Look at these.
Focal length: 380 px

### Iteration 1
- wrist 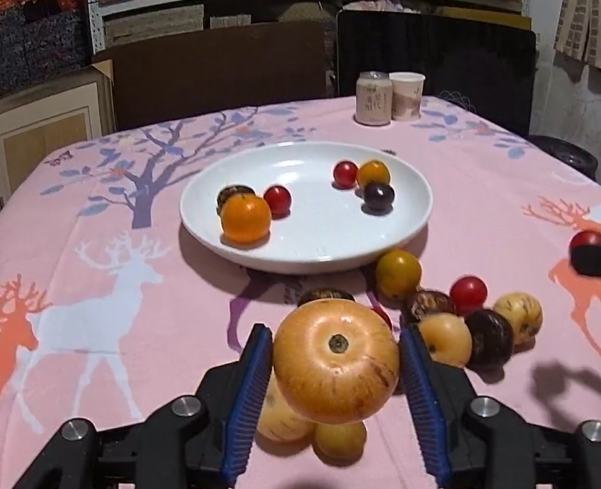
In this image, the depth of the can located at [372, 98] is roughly six hundred twenty millimetres.

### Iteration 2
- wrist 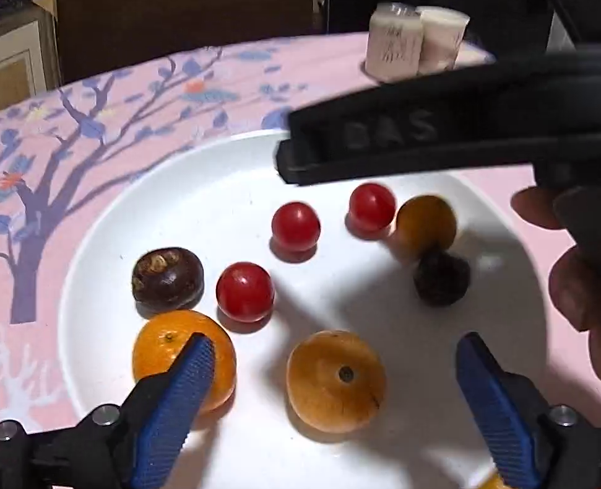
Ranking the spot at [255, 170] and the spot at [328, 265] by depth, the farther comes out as the spot at [255, 170].

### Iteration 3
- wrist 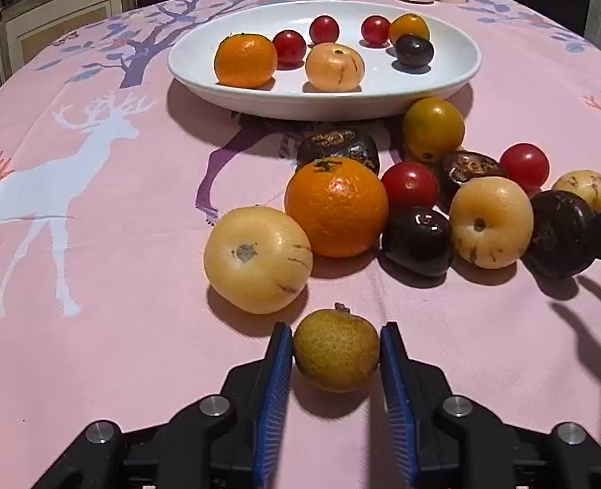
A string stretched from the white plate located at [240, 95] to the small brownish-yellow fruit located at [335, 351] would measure one hundred fifty-nine millimetres.

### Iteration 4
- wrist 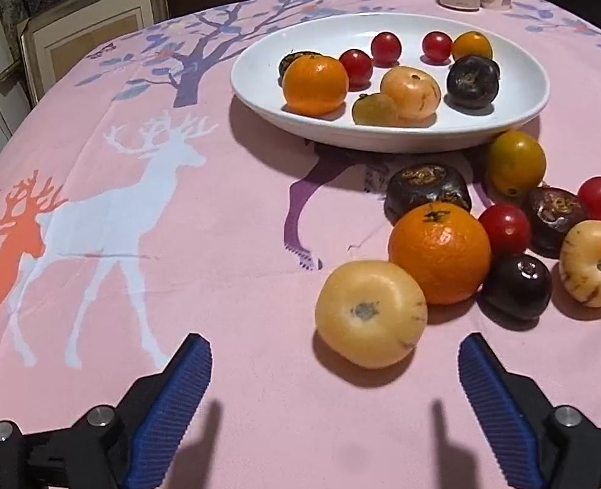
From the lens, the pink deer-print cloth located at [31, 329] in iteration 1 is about two hundred sixty-seven millimetres away.
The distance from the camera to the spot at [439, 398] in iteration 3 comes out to eighty-one millimetres.
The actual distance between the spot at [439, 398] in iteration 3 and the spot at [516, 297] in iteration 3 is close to ninety-six millimetres.
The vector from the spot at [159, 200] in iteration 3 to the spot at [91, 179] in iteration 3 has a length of sixty-three millimetres.
